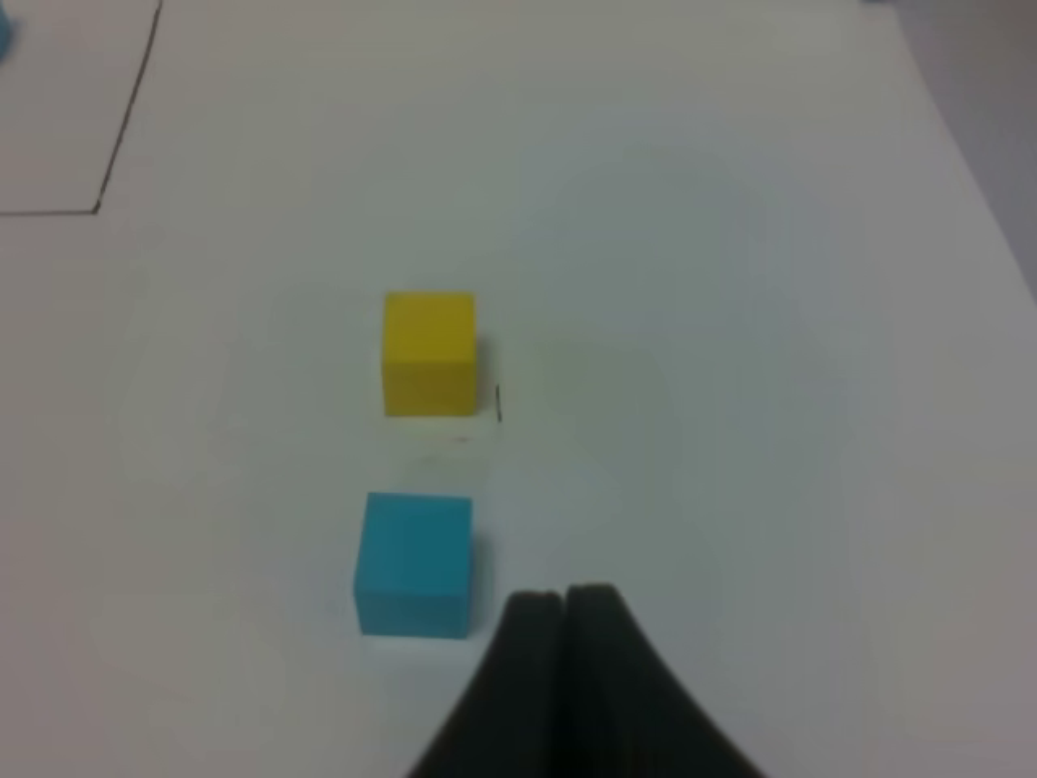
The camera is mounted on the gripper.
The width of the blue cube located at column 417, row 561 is 41 millimeters.
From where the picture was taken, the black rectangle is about 537 millimeters away.
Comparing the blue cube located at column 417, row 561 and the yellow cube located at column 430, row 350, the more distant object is the yellow cube.
